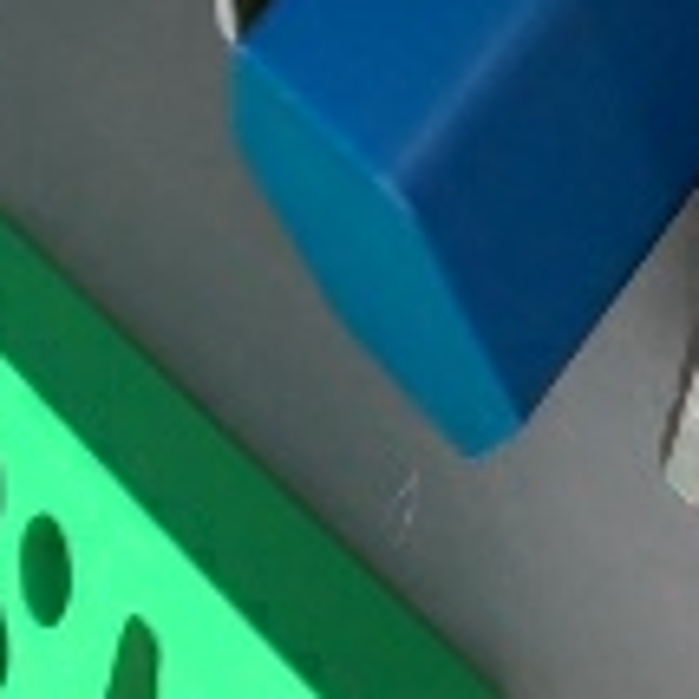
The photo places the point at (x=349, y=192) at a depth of 11 cm.
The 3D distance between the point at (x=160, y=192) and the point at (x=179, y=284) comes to 2 cm.
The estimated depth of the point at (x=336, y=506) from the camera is 27 cm.
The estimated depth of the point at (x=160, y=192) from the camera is 31 cm.
